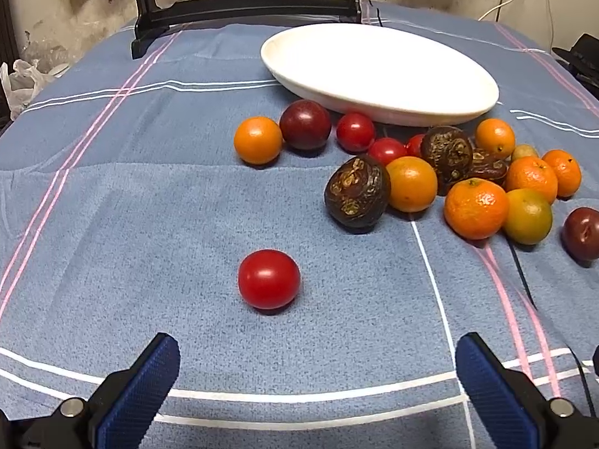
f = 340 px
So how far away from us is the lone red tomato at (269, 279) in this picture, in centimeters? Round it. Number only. 16
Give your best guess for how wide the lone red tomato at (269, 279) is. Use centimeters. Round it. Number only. 3
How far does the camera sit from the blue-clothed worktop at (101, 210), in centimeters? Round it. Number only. 21
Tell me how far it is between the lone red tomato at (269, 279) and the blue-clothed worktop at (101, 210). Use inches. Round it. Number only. 6
